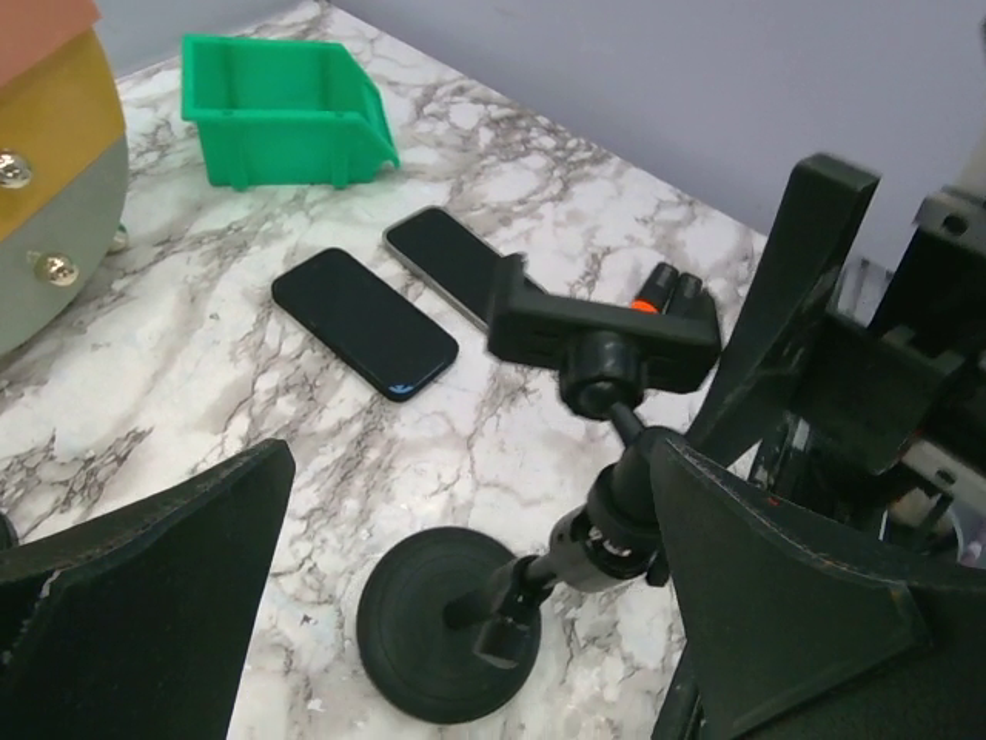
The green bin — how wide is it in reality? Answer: 13.5cm
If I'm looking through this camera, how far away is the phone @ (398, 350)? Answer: 47.0cm
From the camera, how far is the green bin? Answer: 58.5cm
